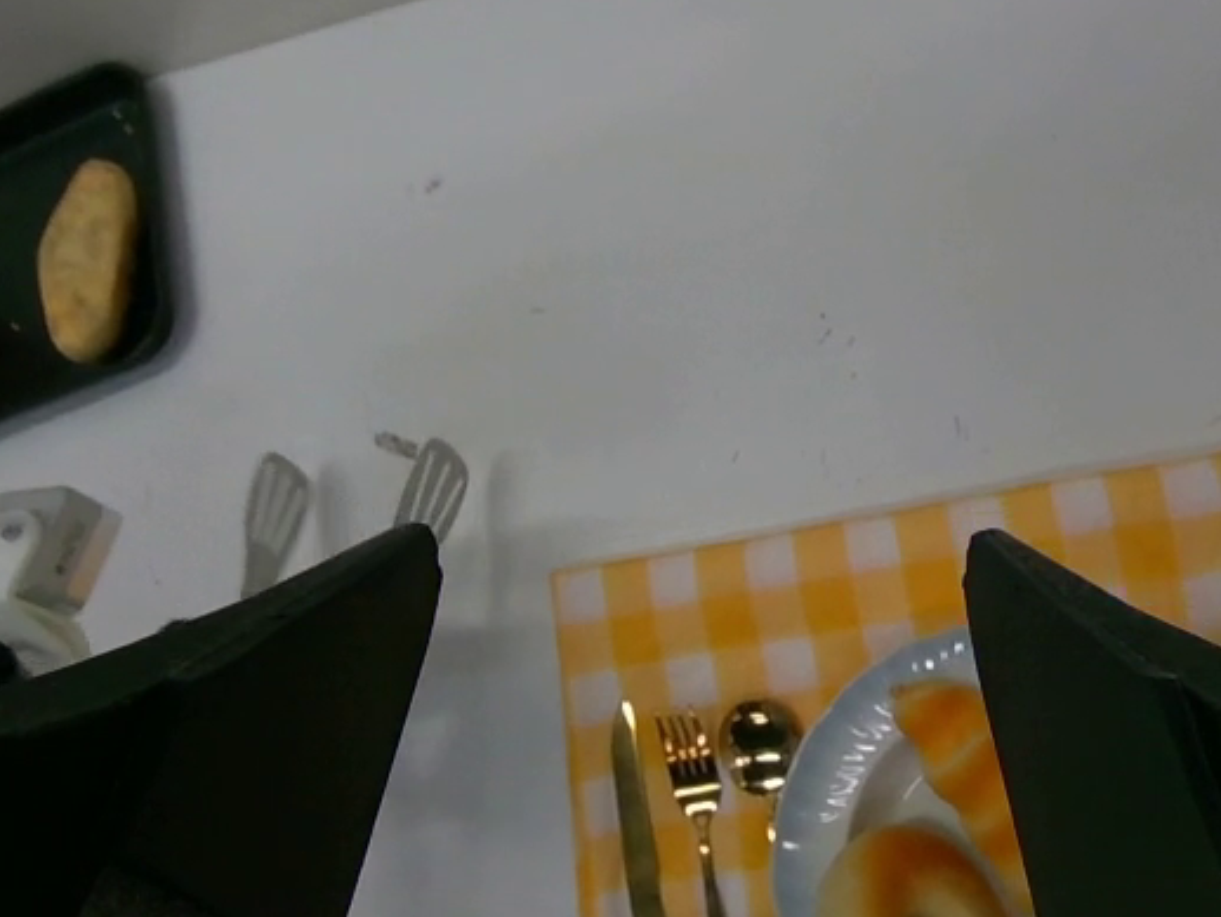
The bread @ (86, 258) is roughly 62mm across.
Judging from the image, the bread @ (86, 258) is about 132mm long.
The photo places the bread @ (86, 258) at a depth of 585mm.
